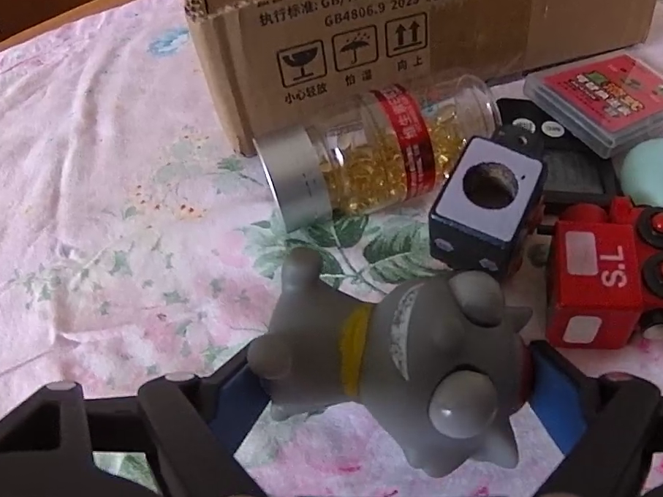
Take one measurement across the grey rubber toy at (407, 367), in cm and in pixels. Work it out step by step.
Actual size ~ 6.6 cm
Endpoints: (249, 346), (524, 383)
Apparent size = sqrt((524 - 249)**2 + (383 - 346)**2) = 277 px
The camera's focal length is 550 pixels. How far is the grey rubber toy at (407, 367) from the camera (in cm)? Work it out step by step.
Depth = focal length * actual size / apparent size = 550 * 6.6 / 277 = 13.1 cm
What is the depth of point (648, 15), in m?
0.284
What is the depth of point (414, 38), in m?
0.236
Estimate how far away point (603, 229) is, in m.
0.180
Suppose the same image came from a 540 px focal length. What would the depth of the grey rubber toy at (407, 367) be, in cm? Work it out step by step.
Depth = focal length * actual size / apparent size = 540 * 6.6 / 277 = 12.9 cm
